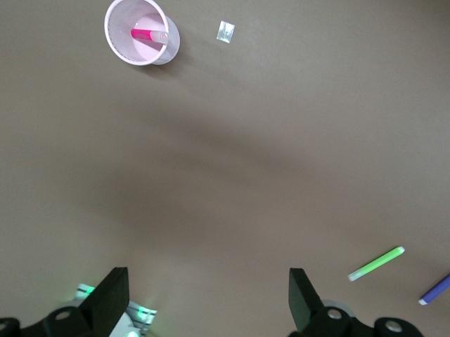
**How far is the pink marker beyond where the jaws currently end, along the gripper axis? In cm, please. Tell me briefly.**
22.4 centimetres.

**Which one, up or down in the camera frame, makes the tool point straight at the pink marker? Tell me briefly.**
Up, in its own frame.

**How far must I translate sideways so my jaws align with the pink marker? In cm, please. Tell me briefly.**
My estimate is 8.3 centimetres to the left.

